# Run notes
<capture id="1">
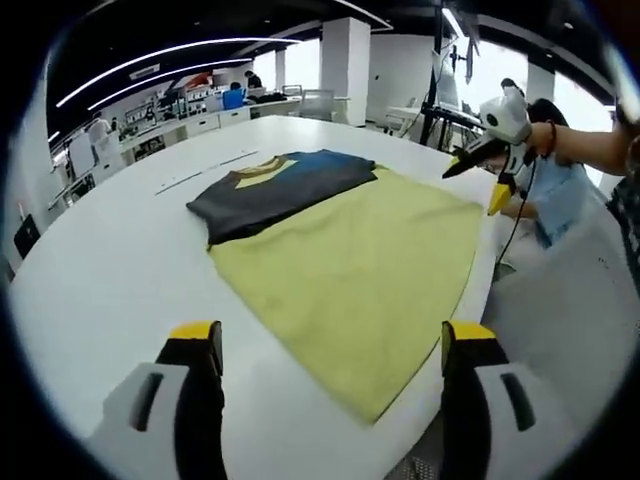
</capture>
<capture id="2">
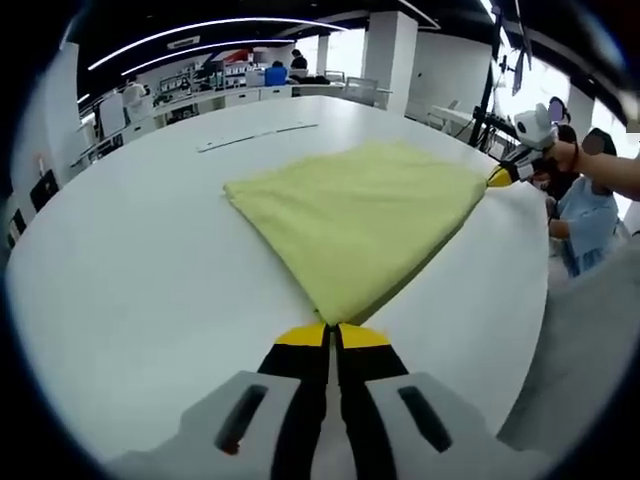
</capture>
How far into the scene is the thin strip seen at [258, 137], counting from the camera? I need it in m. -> 0.401
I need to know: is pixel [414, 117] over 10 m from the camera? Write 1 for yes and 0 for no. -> 0
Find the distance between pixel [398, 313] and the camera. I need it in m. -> 0.140
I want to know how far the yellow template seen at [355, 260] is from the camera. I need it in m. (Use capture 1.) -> 0.221
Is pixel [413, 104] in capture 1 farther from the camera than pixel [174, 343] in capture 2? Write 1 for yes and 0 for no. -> 1
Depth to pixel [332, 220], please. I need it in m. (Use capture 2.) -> 0.197
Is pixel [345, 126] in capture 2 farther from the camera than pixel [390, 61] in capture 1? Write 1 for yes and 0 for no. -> 0
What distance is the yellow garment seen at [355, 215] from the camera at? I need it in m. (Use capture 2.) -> 0.205
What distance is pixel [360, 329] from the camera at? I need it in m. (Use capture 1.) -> 0.161
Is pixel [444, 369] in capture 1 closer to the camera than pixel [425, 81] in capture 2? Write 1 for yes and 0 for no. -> 1
